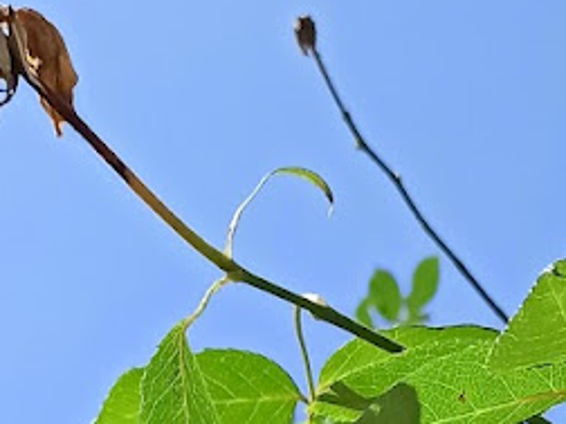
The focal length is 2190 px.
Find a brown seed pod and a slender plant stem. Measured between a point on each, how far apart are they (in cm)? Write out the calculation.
Brown seed pod: pixel (41, 54), depth ≈ 41.2 cm
Slender plant stem: pixel (201, 241), depth ≈ 39.5 cm
Difference across the image ≈ 4.6 cm
Depth difference = 41.2 − 39.5 = 1.7 cm
Total distance = √(difference across the image² + depth difference²) = √(4.6² + 1.7²) = 4.9 cm
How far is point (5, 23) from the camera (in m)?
0.420
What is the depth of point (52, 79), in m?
0.410
